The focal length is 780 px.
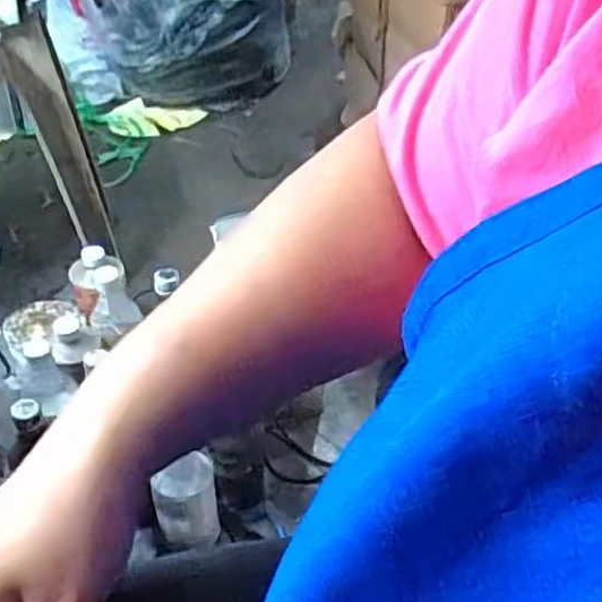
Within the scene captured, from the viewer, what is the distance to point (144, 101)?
5.256ft

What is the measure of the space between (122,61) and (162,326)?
1375 millimetres

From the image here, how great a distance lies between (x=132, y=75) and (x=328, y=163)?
130.9 centimetres

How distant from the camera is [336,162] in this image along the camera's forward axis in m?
0.37

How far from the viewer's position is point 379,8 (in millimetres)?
1217

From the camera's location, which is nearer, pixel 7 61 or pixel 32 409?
pixel 32 409

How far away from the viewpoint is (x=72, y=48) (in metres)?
1.55

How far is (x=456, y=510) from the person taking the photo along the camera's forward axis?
0.585 ft

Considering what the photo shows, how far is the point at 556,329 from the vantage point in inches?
6.53

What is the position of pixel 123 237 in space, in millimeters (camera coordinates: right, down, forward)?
(-314, -107, 1397)

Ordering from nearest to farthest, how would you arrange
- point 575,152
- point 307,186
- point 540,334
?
1. point 540,334
2. point 575,152
3. point 307,186

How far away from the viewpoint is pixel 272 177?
149.8cm

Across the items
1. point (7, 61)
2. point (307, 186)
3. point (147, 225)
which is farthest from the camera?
point (147, 225)

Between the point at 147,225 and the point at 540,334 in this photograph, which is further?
the point at 147,225

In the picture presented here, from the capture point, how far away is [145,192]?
1.47m

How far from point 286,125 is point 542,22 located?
4.565 feet

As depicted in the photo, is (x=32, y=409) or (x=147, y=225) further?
(x=147, y=225)

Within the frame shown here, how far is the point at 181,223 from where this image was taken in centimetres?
144.7

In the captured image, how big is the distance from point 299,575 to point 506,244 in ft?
0.34

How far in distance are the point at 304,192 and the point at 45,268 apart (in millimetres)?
985

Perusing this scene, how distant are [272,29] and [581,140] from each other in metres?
1.56

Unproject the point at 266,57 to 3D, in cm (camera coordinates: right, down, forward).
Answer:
(-7.5, -49.2, 170.8)

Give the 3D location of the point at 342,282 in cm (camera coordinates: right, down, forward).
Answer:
(1.8, -0.7, 36.2)
